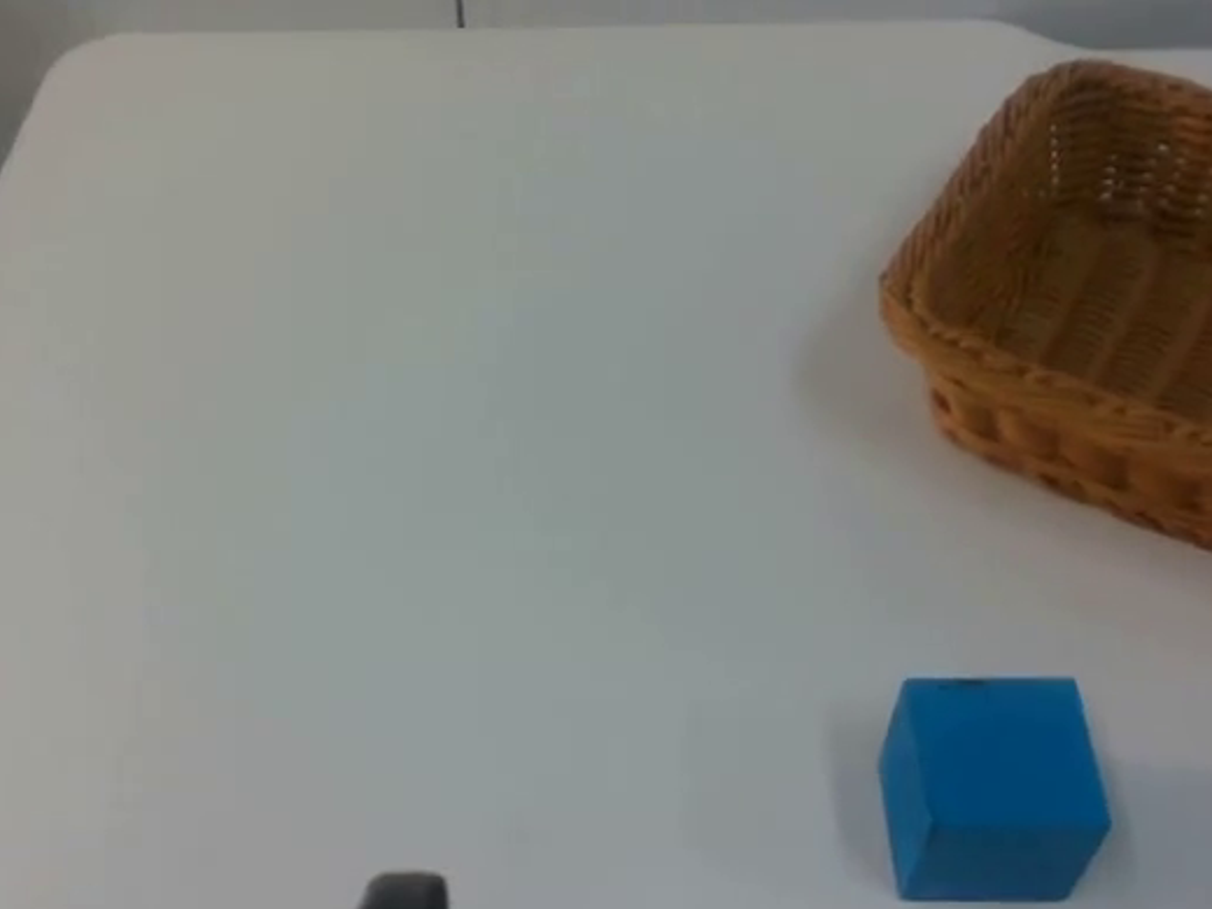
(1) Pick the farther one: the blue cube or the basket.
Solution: It would be the basket.
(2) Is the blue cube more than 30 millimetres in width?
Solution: Yes.
